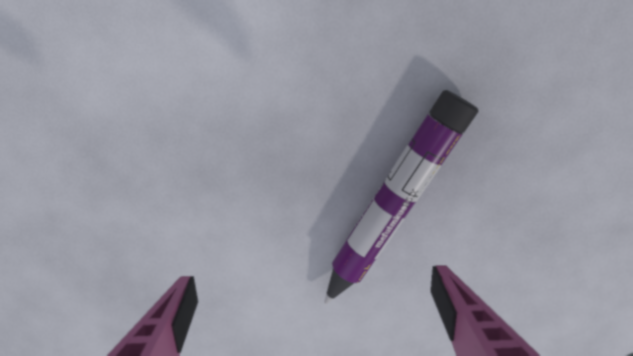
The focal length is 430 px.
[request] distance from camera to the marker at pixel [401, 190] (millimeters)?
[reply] 195 millimeters
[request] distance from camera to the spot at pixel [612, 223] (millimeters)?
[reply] 222 millimeters
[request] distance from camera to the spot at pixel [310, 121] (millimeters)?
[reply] 199 millimeters
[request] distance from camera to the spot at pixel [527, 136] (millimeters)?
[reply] 202 millimeters
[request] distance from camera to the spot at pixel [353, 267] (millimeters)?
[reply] 212 millimeters
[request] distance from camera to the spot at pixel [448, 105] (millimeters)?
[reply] 180 millimeters
